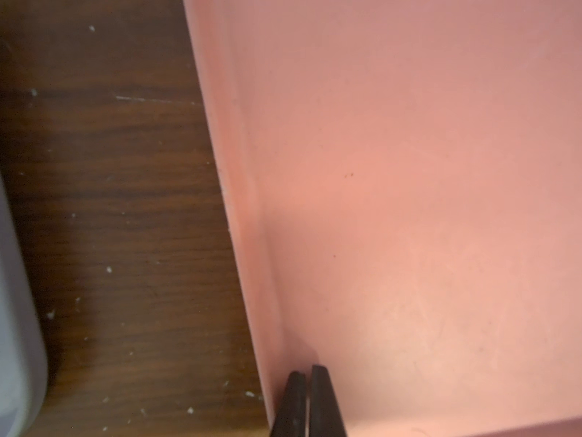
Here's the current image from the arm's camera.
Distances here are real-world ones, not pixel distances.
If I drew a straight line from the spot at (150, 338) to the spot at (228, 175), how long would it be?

67 mm

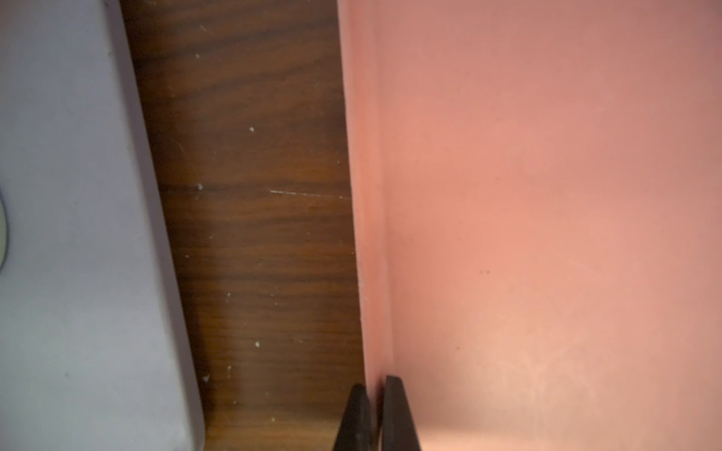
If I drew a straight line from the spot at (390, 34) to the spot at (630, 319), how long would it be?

121 mm

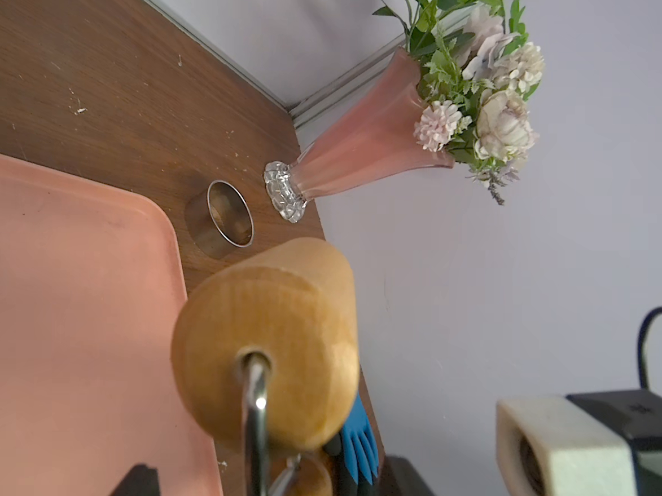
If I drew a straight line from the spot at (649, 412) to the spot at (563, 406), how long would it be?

21 mm

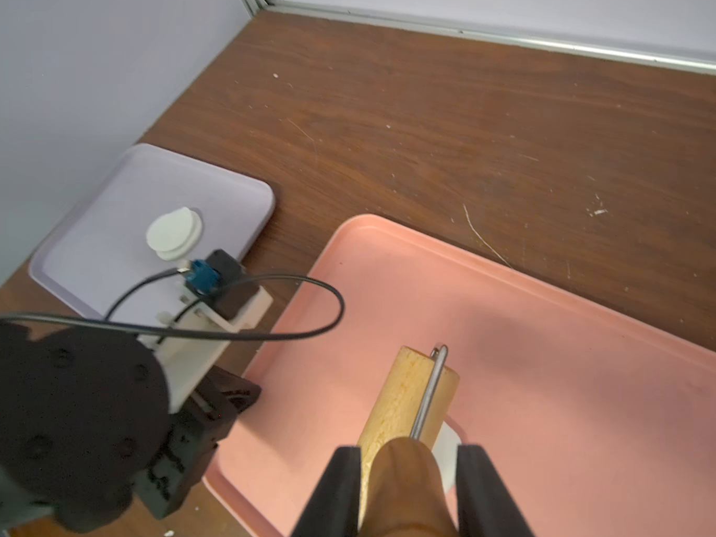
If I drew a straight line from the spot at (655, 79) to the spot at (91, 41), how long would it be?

768 mm

